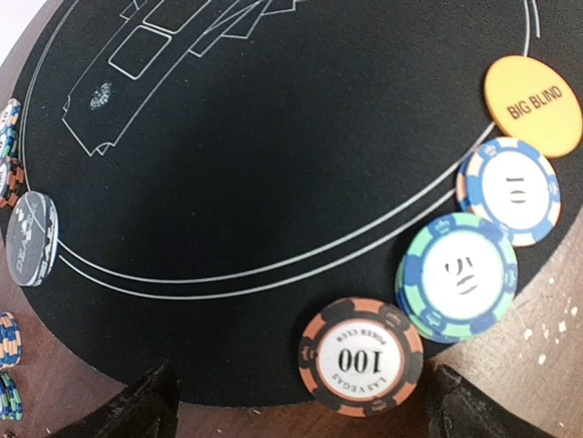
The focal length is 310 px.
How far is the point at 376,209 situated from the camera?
0.347 feet

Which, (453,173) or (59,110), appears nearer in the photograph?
(453,173)

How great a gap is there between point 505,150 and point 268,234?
0.09 meters

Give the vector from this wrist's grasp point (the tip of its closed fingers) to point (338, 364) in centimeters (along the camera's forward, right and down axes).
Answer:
(-0.2, 1.1, -1.0)

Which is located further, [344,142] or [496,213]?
[344,142]

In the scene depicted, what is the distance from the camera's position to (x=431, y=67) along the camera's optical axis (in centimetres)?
11.0

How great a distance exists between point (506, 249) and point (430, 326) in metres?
0.04

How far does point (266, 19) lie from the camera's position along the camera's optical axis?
132 mm

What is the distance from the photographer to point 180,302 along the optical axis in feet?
0.38

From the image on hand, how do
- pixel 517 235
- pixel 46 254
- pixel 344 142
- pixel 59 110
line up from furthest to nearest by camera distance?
pixel 59 110, pixel 46 254, pixel 344 142, pixel 517 235

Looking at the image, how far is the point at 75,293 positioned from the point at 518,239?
20.3 cm

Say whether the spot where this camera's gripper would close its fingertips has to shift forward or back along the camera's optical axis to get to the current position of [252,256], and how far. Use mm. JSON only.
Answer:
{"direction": "forward", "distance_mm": 20}

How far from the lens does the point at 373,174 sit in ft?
0.35

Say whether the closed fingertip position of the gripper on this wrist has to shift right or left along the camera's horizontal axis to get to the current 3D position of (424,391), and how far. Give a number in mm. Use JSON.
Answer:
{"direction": "right", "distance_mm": 43}

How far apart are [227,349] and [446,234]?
8.9cm

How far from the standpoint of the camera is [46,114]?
0.17 meters

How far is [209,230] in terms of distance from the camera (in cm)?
11.9

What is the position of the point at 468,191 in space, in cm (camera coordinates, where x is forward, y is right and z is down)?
(9.3, 5.7, -1.2)

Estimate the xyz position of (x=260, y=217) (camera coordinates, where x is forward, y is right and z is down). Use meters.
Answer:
(0.115, -0.015, -0.004)

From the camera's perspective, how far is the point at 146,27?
154 mm

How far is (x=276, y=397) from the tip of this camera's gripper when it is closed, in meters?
0.02

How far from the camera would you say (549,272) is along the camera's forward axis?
0.09m

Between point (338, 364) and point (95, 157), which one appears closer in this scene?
point (338, 364)

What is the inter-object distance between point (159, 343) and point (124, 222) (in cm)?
5.9

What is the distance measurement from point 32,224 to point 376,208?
198mm

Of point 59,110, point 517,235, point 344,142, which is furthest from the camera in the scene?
point 59,110

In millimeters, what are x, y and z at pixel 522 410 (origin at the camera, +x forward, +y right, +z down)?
(82, 86, 70)
